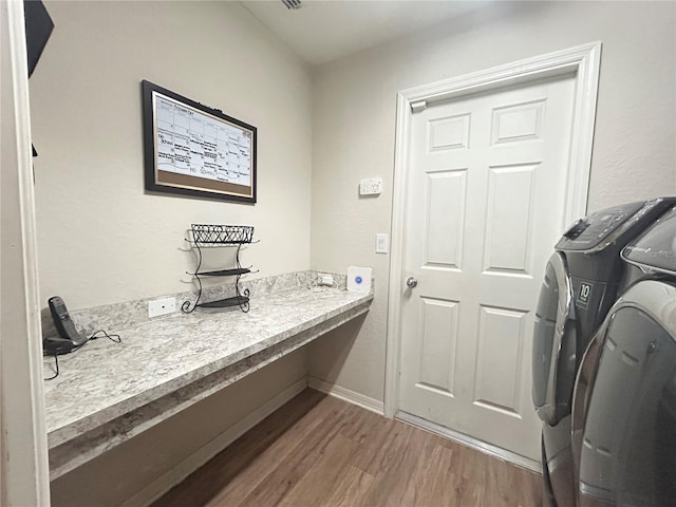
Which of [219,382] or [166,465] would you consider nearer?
[219,382]

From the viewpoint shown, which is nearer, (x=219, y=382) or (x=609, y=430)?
(x=609, y=430)

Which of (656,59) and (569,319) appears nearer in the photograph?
(569,319)

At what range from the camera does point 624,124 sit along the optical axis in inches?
49.3

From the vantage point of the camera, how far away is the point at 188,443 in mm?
1435

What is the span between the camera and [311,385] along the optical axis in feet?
7.48

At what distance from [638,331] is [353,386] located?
1.89m

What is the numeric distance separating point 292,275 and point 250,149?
88 cm

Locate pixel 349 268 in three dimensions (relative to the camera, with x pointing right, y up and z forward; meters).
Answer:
(0.08, -0.11, 2.02)

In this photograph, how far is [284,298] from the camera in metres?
1.77

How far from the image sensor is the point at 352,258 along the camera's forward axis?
2.03 metres

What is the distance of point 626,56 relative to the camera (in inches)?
48.7

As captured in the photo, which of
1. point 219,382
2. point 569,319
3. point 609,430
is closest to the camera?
point 609,430

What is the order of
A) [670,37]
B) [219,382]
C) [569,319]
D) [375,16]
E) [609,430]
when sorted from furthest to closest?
[375,16]
[670,37]
[219,382]
[569,319]
[609,430]

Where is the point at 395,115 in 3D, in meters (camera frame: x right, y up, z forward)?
(0.37, 0.89, 1.81)

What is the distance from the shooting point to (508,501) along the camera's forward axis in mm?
1334

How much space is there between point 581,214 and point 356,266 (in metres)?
1.25

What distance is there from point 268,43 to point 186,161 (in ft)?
3.27

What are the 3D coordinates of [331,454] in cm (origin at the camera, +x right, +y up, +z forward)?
(-4, -113, 158)

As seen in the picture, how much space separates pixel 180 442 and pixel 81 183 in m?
1.26

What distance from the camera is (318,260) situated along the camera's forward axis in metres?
2.19

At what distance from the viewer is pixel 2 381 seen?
38 cm

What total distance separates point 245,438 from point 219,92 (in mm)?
1985
